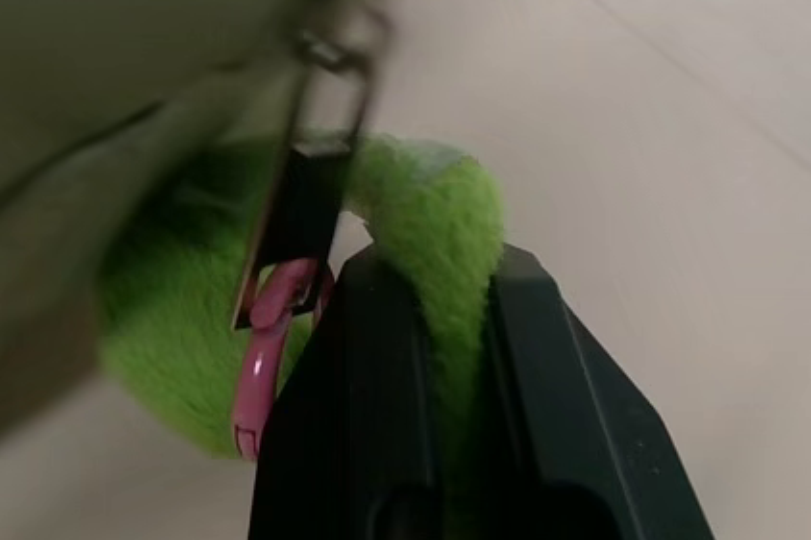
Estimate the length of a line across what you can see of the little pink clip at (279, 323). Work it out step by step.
True size ~ 2.3 cm
Opposite edges: (232, 432), (308, 259)
Size in the image = sqrt((308 - 232)**2 + (432 - 259)**2) = 189 px
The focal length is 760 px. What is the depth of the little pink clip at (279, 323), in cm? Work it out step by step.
Distance from the camera = focal length * true size / size in the image = 760 * 2.3 / 189 = 9.2 cm
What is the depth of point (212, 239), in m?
0.098
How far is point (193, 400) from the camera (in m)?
0.097
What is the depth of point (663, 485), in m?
0.061
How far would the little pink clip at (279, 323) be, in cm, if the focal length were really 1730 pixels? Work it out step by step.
Distance from the camera = focal length * true size / size in the image = 1730 * 2.3 / 189 = 21.1 cm
